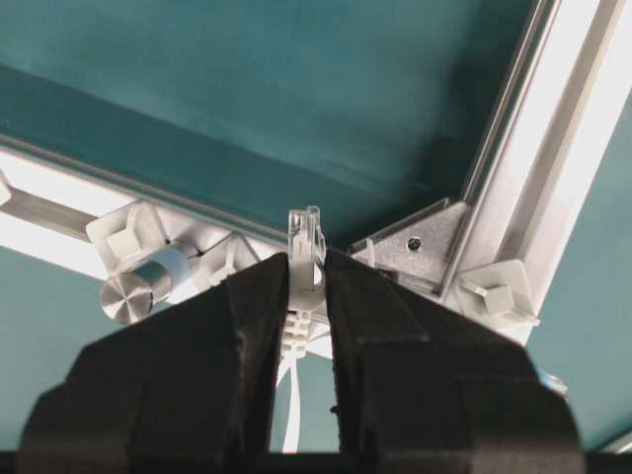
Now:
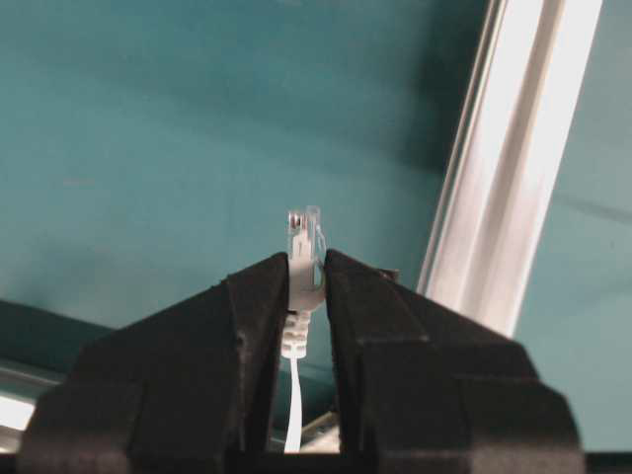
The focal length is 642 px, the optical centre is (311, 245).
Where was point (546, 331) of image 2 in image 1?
[627, 165]
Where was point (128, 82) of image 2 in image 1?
out of view
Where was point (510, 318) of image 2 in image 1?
[609, 122]
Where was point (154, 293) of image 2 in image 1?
[209, 85]
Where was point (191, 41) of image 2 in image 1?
out of view
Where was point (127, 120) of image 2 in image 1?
out of view
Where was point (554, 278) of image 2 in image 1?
out of view
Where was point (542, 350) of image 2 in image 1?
[621, 185]
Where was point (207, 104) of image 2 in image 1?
out of view
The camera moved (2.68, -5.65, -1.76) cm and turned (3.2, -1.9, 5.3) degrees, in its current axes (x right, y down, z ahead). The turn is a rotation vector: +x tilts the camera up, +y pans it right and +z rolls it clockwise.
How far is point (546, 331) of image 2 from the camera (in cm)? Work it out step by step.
Same point in image 1: (627, 165)
Lens distortion: small
Without the rotation = (627, 165) rotated by (-3.2, 1.9, -5.3) degrees = (644, 170)
Parallax in y = 170 − 331 = -161 px
Pixels from centre = 170 − 245 = -75 px
Depth = (focal length × move down − pixels from centre × move ahead) ÷ parallax = (642 × (-5.65) − (-75) × (-1.76)) ÷ (-161) = (-3627.3 − 132) ÷ (-161) = -3759.3 ÷ (-161) = 23.3 cm
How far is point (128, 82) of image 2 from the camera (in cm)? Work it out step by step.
Same point in image 1: out of view, so can't triangulate
Depth ≈ 23.3 cm
